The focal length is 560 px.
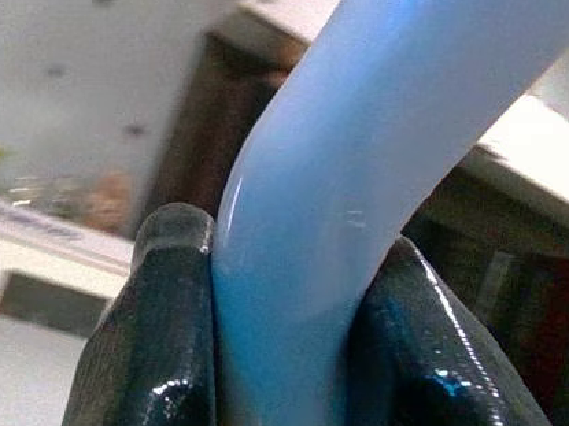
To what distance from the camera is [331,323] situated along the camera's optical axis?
0.225ft

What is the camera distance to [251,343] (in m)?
0.069

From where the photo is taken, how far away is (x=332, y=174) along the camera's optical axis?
0.065 meters

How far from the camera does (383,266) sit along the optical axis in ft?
0.235

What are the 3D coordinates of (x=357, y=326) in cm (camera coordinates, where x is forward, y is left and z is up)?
(6.9, -0.9, -1.4)

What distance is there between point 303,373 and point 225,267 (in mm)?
16

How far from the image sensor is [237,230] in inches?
2.75

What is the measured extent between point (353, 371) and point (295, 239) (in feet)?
0.059

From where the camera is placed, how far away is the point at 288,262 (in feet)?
0.219

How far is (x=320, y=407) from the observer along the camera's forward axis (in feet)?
0.236

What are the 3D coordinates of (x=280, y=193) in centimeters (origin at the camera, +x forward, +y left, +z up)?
(6.6, 0.1, 0.2)

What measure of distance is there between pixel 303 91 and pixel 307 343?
0.030 metres

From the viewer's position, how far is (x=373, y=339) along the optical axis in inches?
2.59

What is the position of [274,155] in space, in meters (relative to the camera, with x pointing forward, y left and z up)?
(0.067, 0.001, 0.007)

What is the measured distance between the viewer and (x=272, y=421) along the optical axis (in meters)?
0.074
